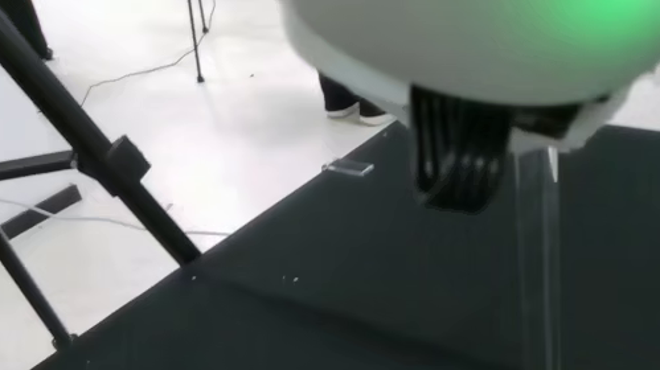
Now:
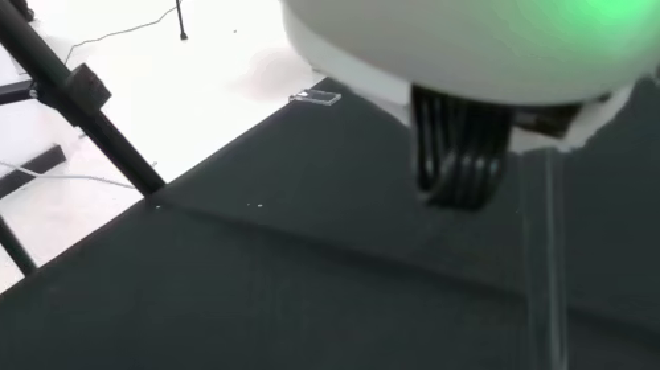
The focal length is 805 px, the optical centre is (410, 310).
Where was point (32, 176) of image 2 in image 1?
[45, 215]
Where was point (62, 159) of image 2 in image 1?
[77, 198]
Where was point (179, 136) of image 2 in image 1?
[195, 180]
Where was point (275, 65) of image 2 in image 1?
[293, 111]
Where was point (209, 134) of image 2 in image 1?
[225, 178]
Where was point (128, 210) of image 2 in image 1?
[164, 281]
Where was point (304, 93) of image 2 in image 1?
[337, 162]
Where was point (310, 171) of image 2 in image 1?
[344, 245]
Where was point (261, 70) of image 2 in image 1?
[277, 116]
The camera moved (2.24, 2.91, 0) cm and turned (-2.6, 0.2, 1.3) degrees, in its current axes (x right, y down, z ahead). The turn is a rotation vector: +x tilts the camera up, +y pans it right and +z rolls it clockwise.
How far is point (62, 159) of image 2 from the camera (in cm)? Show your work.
Match in image 1: (77, 198)
Lens distortion: small
Without the rotation = (77, 198) rotated by (2.6, -0.2, -1.3) degrees = (68, 168)
Parallax in y = 168 - 159 = 9 px, too small to triangulate
Estimated depth ~ 228.7 cm
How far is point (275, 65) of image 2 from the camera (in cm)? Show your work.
Match in image 1: (293, 111)
Lens distortion: small
Without the rotation = (293, 111) rotated by (2.6, -0.2, -1.3) degrees = (284, 74)
Parallax in x = 284 - 275 = 9 px, too small to triangulate
Estimated depth ~ 263.4 cm
